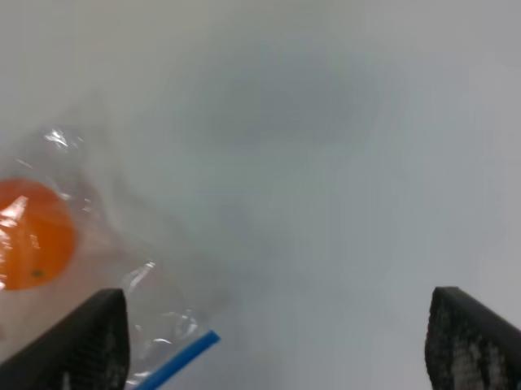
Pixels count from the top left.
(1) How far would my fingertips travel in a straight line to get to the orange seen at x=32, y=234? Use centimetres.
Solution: 26.7 cm from the fingertips.
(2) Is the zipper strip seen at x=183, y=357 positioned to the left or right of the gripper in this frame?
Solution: I'd say left.
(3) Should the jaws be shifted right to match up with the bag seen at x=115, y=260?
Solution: no
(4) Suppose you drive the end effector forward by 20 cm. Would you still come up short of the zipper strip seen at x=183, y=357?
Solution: no
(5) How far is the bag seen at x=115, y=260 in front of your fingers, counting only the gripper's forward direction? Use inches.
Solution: That'd be 8.5 in.
